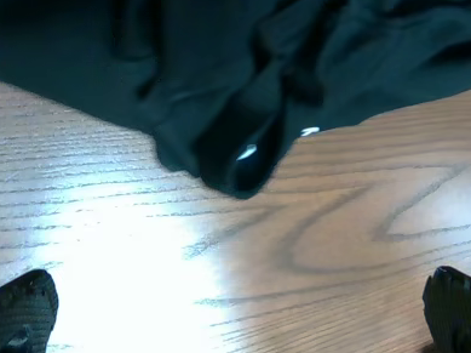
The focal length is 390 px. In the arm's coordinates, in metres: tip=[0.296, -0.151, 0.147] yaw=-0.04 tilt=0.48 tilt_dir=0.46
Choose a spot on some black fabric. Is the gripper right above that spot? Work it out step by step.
Black fabric: pixel (227, 39)
Where the gripper would land: (130, 150)
Error right in the image ≈ 0.057 m
Error up in the image ≈ 0.064 m
Image right, in the arm's axes = (cos(yaw), sin(yaw)) = (cos(-0.04), sin(-0.04)) = (0.999, -0.040)
Image up, in the arm's axes = (-sin(yaw), cos(yaw)) = (0.040, 0.999)
Move = error right · image right + error up · image up = 0.057 · (0.999, -0.040) + 0.064 · (0.040, 0.999) = (0.060, 0.062) m
Target = tip + move = (0.296, -0.151) + (0.060, 0.062) = (0.356, -0.089) m
Length of the move = √(0.060² + 0.062²) = 0.086 m
Lined up (within 0.02 m)? 0.086 ≥ 0.02, so no
